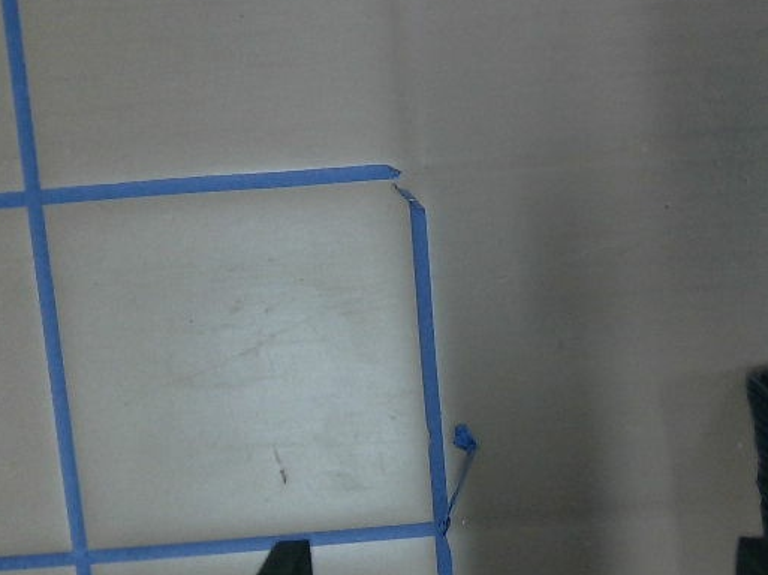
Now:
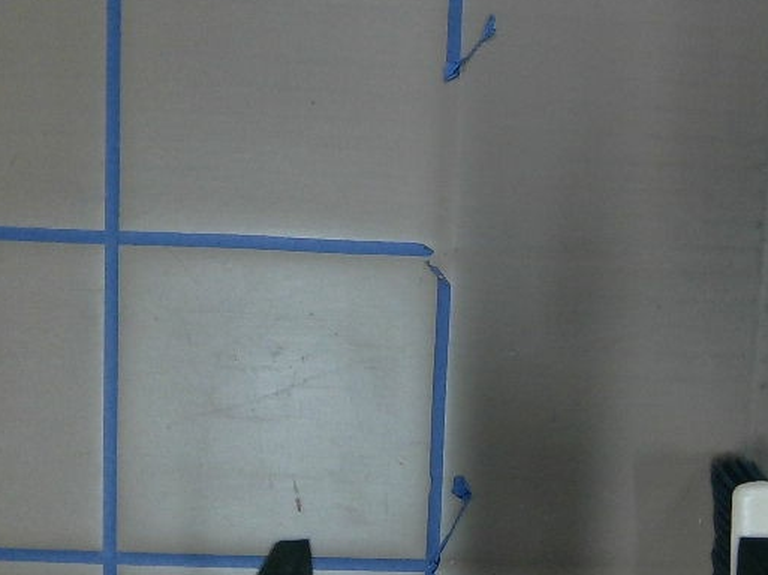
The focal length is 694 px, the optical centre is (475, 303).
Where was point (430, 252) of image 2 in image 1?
[397, 173]
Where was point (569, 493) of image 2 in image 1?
[587, 430]
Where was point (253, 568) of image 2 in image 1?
[240, 553]
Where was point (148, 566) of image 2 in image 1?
[126, 563]
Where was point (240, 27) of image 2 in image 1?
out of view
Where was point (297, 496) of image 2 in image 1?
[280, 467]
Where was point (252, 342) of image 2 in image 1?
[207, 299]
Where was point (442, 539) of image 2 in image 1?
[450, 498]
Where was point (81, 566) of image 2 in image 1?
[51, 570]
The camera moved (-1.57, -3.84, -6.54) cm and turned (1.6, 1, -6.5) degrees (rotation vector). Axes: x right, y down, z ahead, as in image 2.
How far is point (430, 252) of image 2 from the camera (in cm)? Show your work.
Match in image 1: (397, 173)
Lens distortion: small
With the camera's turn undone = (397, 173) rotated by (-1.6, -1, 6.5) degrees = (399, 184)
Shift in y = 184 − 252 = -68 px
Pixels from centre = 184 − 303 = -119 px
Depth = (focal length × move down − pixels from centre × move ahead) ÷ shift = (694 × (-3.84) − (-119) × (-6.54)) ÷ (-68) = (-2664.96 − 778.26) ÷ (-68) = -3443.22 ÷ (-68) = 50.6 cm
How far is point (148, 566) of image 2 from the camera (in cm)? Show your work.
Match in image 1: (126, 563)
Lens distortion: small
With the camera's turn undone = (126, 563) rotated by (-1.6, -1, 6.5) degrees = (78, 545)
Shift in x = 78 − 148 = -70 px
Pixels from centre = 78 − 475 = -397 px
Depth = (focal length × move right − pixels from centre × move ahead) ÷ shift = (694 × (-1.57) − (-397) × (-6.54)) ÷ (-70) = (-1089.58 − 2596.38) ÷ (-70) = -3685.96 ÷ (-70) = 52.7 cm
